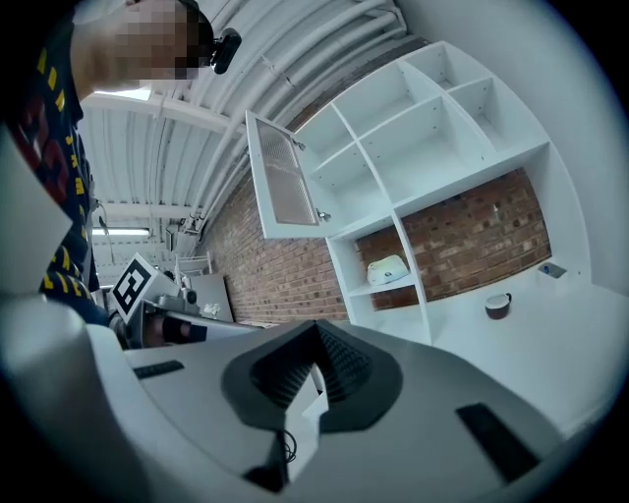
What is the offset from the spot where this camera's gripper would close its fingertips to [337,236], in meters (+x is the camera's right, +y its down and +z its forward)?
(0.101, -0.100, 0.502)

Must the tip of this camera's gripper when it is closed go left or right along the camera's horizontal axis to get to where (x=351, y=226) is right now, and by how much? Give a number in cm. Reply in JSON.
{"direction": "right", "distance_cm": 14.9}

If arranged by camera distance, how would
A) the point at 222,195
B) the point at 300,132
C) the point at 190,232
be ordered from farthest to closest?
1. the point at 190,232
2. the point at 222,195
3. the point at 300,132

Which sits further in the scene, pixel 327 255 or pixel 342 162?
pixel 327 255

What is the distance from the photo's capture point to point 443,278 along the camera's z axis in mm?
592

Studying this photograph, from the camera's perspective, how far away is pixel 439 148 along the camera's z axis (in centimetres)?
50.1

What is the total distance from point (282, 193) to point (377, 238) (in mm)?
569

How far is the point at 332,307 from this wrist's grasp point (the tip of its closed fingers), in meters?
0.979

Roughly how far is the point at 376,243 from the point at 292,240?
68.0 centimetres

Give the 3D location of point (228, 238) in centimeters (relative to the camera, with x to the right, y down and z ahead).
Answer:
(-131.1, -14.1, 206.1)

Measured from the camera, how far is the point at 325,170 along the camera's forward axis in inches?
26.41

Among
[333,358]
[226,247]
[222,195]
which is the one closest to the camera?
[333,358]

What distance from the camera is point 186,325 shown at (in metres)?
0.101

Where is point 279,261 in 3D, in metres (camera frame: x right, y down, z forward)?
(-0.323, 0.131, 1.328)

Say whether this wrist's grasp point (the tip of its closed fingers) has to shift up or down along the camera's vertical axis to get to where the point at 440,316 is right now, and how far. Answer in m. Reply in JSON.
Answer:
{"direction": "down", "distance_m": 0.244}

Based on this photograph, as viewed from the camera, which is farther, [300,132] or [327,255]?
[327,255]

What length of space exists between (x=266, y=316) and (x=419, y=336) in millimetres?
1481

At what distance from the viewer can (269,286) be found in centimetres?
144.1

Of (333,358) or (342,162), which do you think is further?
(342,162)

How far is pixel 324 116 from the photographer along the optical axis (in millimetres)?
652

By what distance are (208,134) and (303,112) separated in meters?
1.179

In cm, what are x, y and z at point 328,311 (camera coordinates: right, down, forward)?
(10.0, 46.9, 102.3)

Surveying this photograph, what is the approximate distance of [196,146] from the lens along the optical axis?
1359mm

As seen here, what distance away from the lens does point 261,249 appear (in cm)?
149.1

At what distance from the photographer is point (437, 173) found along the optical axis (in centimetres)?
52.7

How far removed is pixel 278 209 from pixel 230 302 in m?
2.367

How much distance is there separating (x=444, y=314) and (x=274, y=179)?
34.83 inches
